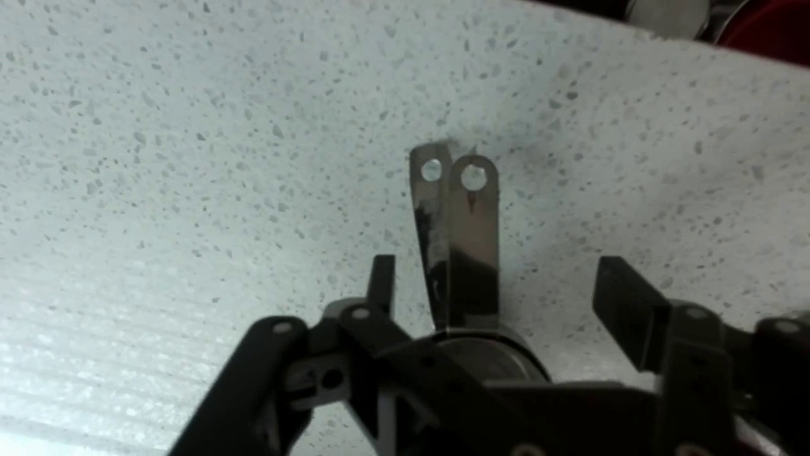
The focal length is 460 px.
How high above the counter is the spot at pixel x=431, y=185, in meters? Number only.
0.000

